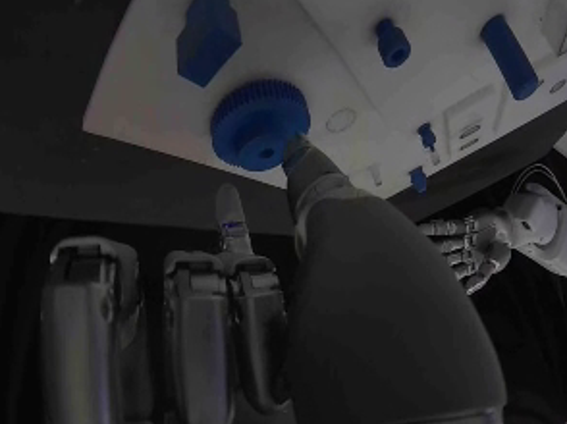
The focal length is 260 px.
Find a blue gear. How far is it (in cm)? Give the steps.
Pixel: (253, 126)
Edges: (226, 161), (292, 85)
Size in the image = √((292 − 226)² + (161 − 85)²) = 101 px
True size ≈ 5.2 cm
Distance = focal length × true size ÷ size in the image = 260 × 5.2 ÷ 101 = 13.4 cm
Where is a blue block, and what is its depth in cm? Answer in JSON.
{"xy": [211, 35], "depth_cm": 7.0}
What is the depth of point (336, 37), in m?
0.098
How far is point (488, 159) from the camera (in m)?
0.394
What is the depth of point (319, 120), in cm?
17.2
